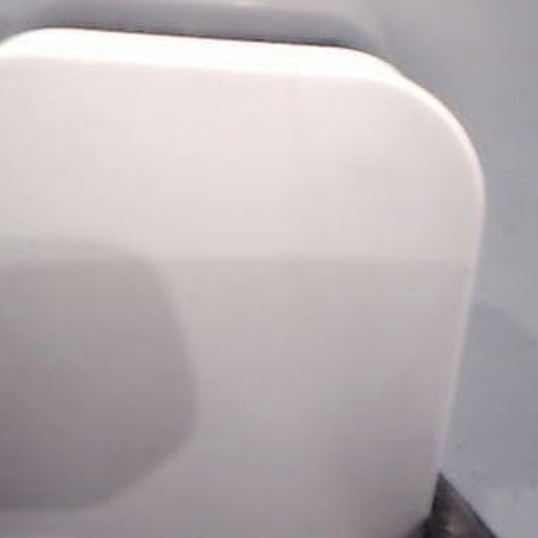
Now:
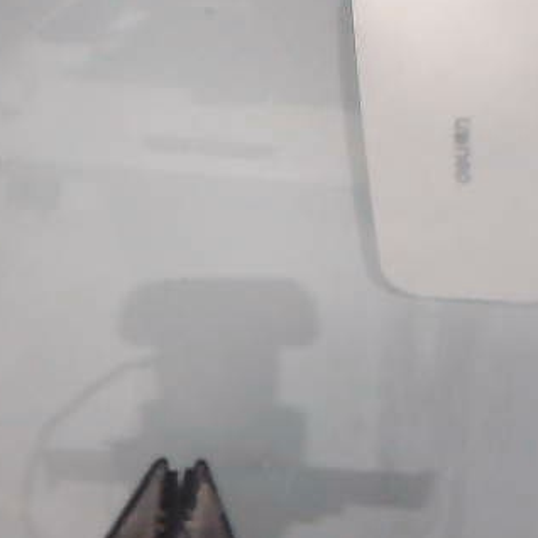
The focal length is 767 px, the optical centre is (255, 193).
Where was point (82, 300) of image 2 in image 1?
out of view
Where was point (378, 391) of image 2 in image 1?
out of view
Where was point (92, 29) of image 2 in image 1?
out of view
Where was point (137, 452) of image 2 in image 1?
out of view
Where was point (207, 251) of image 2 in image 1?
out of view
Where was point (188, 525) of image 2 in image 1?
on the gripper
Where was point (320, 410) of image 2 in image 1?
out of view
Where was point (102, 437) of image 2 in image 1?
out of view
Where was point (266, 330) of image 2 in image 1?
out of view
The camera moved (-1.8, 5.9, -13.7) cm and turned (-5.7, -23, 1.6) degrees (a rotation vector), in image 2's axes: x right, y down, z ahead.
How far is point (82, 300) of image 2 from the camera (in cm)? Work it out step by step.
Same point in image 1: out of view, so can't triangulate
Depth ≈ 33.3 cm
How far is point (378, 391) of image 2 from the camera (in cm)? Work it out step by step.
Same point in image 1: out of view, so can't triangulate
Depth ≈ 31.5 cm
